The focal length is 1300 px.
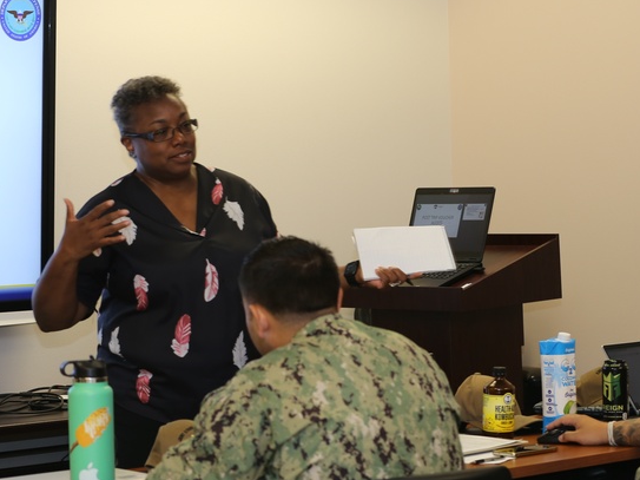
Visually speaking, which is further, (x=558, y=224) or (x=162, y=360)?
(x=558, y=224)

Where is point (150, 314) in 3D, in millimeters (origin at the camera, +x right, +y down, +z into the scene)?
(-418, 183, 3192)

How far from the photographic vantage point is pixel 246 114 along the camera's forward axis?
499 cm

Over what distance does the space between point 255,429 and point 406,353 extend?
345 millimetres

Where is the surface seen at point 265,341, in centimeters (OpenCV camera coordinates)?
(-10, 19, 240)

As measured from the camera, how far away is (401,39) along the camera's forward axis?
17.5ft

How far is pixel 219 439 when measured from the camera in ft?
7.22

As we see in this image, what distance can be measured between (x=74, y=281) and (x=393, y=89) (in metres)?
2.46

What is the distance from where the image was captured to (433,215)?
13.6ft

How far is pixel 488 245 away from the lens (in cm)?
447

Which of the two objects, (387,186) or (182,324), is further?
(387,186)

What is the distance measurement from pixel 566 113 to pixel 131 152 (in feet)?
7.29

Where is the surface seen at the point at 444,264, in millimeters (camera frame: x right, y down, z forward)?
(305, 60, 3184)

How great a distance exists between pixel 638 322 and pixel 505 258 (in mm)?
801

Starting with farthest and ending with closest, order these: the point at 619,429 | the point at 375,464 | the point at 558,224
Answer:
the point at 558,224 → the point at 619,429 → the point at 375,464

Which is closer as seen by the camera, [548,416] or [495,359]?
[548,416]

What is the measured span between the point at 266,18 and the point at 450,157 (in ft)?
3.39

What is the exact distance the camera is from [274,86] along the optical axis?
5046 mm

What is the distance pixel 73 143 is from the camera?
4610 mm

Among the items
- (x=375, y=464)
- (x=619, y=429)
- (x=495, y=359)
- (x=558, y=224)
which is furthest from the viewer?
(x=558, y=224)

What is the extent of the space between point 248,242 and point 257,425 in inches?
45.6

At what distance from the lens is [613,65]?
4779mm

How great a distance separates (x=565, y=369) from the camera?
331 cm
